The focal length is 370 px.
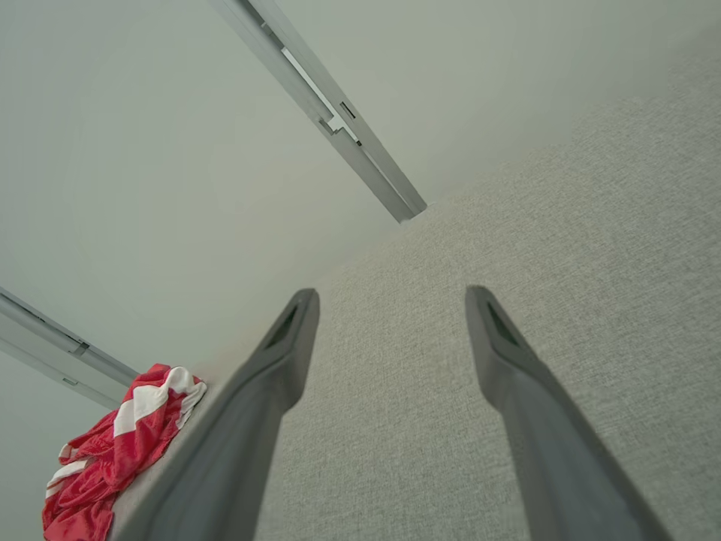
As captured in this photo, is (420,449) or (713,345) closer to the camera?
(713,345)

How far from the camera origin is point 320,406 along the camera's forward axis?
31.7 cm

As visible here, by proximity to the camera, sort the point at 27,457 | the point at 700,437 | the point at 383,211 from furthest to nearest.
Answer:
1. the point at 27,457
2. the point at 383,211
3. the point at 700,437

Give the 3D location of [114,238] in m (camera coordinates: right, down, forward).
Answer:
(-0.591, -0.077, 0.917)

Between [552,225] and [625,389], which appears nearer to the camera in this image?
[625,389]

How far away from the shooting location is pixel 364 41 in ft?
2.02

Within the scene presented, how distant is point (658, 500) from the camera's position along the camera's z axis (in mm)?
140

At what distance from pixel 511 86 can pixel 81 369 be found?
1351 millimetres

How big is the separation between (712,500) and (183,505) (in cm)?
18.3

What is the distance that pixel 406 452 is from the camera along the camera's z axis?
232 millimetres

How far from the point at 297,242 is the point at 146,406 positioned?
477 mm

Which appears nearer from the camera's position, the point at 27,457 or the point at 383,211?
the point at 383,211

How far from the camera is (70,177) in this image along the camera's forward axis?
83.0 centimetres

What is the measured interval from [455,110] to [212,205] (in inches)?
21.50

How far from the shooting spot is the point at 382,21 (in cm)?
59.5

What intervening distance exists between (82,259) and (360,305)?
3.007 ft

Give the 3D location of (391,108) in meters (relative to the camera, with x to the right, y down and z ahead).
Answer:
(0.058, -0.294, 0.672)

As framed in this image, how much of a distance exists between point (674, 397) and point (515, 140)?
0.62 m

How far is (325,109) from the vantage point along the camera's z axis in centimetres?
69.4

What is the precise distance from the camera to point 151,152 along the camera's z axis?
30.66 inches

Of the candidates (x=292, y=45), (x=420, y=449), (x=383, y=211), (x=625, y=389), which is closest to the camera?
(x=625, y=389)

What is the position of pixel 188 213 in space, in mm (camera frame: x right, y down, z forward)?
(-385, -128, 858)

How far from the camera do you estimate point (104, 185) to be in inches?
32.87
